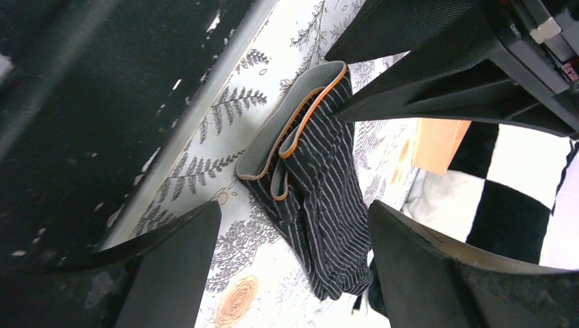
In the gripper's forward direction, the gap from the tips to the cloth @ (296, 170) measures two centimetres.
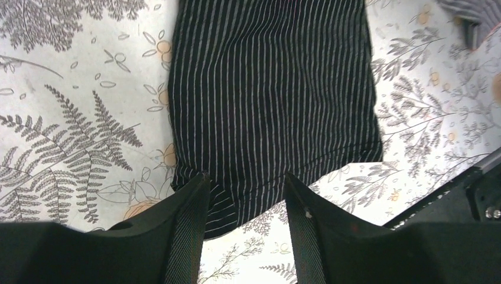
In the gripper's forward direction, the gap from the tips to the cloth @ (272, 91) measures nine centimetres.
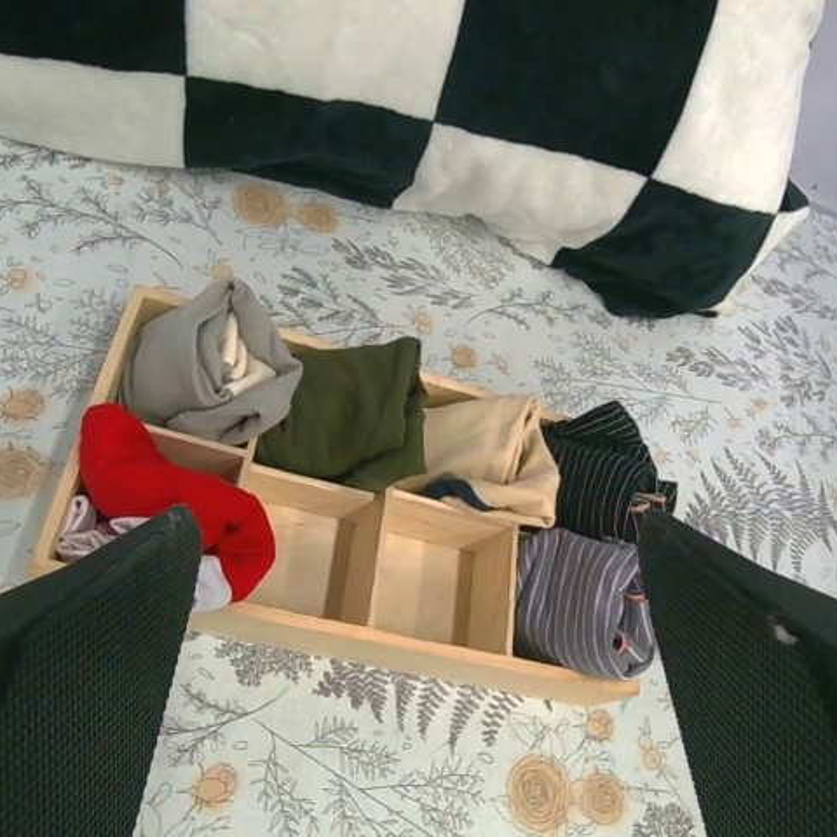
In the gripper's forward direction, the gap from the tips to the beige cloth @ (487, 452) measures seventeen centimetres.
